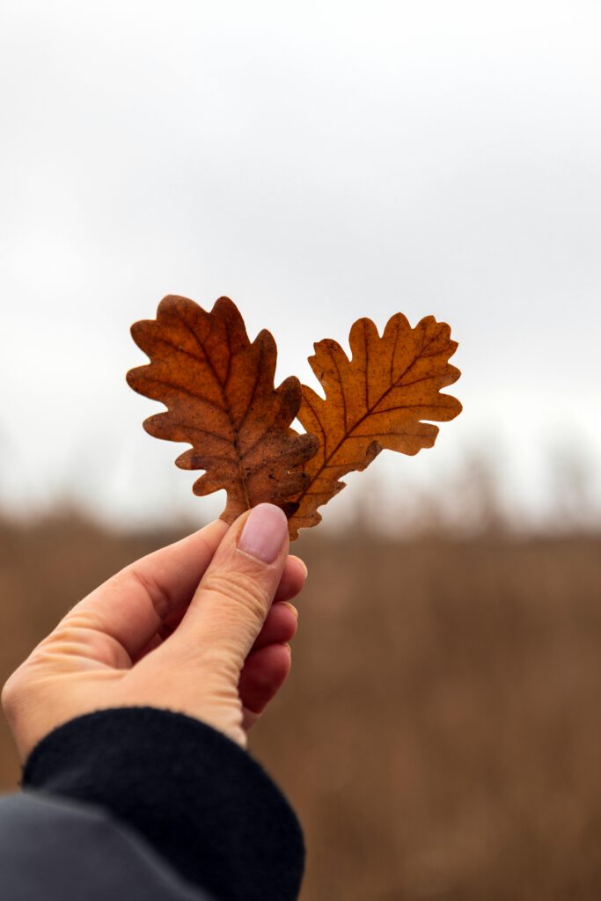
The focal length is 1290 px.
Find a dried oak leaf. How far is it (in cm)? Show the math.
Pixel: (223, 404)
Endpoints: (161, 301), (289, 514)
Size in pixels = √((289 − 161)² + (514 − 301)²) = 249 px
Actual size ≈ 7.2 cm
Depth = focal length × actual size / size in pixels = 1290 × 7.2 / 249 = 37.3 cm
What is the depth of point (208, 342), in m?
0.369
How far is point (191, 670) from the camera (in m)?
0.333
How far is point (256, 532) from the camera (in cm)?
37.0
